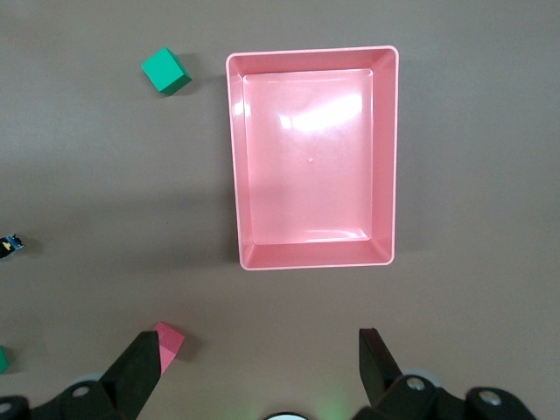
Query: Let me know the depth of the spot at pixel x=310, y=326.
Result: 66.1cm
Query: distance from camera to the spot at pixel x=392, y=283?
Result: 63.9cm
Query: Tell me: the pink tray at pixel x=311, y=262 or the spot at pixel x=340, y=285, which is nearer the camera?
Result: the pink tray at pixel x=311, y=262
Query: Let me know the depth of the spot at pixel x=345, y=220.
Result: 61.5cm
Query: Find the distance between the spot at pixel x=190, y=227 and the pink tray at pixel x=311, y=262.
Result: 23.7cm
